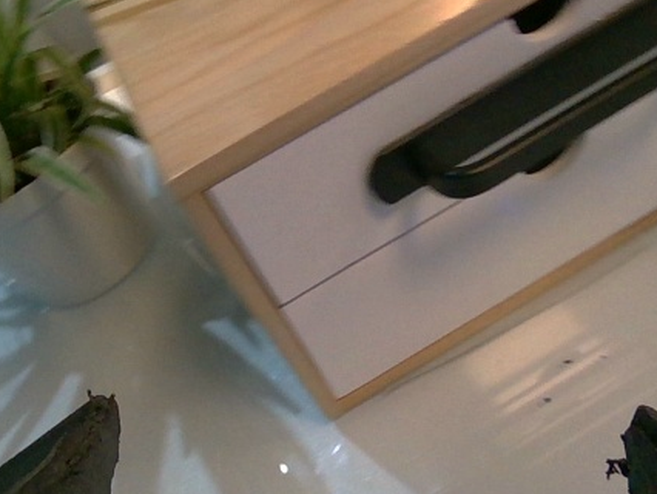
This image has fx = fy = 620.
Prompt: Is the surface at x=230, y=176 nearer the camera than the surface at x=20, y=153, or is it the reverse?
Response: surface at x=230, y=176

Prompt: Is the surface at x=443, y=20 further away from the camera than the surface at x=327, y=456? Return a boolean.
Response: False

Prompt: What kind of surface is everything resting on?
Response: Everything rests on a pale, glossy surface that reflects the light.

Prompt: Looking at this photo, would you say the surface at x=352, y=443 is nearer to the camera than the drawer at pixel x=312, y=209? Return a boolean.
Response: False

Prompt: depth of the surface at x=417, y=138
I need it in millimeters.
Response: 270

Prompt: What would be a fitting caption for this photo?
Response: A tilted close-up of a small wood-framed drawer unit beside a potted plant.

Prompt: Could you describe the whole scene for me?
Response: A small cabinet with a light wood frame and white fronts sits at an angle on a shiny pale surface, with a long black bar in front of it. A green leafy plant in a light-coloured pot stands to its left. Dark gripper tips poke in at the two bottom corners.

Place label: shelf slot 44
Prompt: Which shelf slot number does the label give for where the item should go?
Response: The label says it should go in shelf slot 44.

